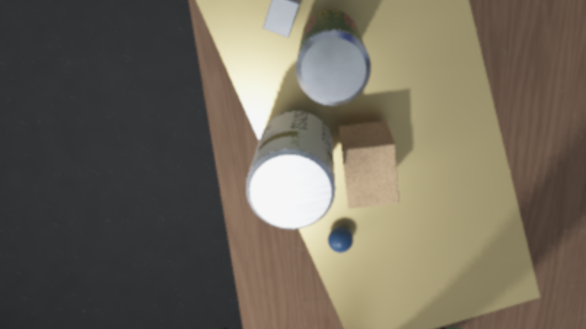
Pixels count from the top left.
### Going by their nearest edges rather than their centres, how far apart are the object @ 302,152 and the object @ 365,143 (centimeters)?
0.8 cm.

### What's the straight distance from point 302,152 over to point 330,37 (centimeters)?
10.1 cm.

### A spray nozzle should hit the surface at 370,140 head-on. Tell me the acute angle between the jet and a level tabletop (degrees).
1°.

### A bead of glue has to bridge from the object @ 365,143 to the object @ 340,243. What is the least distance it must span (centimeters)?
5.1 cm.

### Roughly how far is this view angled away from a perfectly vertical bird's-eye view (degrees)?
24°.

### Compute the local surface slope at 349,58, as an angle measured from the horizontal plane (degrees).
0°.

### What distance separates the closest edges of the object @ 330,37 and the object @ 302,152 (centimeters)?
4.9 cm.

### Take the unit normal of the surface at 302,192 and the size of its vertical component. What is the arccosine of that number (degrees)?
0°.

